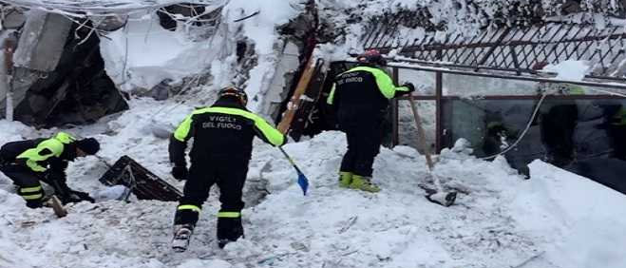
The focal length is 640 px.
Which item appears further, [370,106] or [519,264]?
[370,106]

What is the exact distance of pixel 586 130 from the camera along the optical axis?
6244 millimetres

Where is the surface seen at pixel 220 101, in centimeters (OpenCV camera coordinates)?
(-79, -28, 553)

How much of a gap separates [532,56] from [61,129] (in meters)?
8.04

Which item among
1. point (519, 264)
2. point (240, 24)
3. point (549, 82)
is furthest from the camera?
point (240, 24)

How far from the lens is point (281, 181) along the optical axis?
6.74 m

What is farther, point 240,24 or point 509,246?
point 240,24

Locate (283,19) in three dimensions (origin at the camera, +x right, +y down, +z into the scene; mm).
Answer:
(-422, -1640, 9185)

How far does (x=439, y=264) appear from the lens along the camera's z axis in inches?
194

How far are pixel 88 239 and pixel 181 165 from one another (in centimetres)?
97

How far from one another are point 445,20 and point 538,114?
1.73 metres

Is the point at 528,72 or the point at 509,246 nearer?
the point at 509,246

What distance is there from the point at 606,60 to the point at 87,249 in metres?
5.01

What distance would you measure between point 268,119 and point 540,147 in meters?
3.67

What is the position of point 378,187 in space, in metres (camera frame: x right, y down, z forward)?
(0.67, 0.55, 6.52)

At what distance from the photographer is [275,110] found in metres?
8.89

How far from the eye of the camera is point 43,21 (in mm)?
10203

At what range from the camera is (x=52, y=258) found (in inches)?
196

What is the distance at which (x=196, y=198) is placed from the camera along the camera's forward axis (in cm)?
528

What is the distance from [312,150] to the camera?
758 cm

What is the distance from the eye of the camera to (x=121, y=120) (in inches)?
379

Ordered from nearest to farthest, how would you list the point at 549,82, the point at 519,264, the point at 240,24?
the point at 519,264 < the point at 549,82 < the point at 240,24

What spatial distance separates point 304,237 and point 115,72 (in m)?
5.74
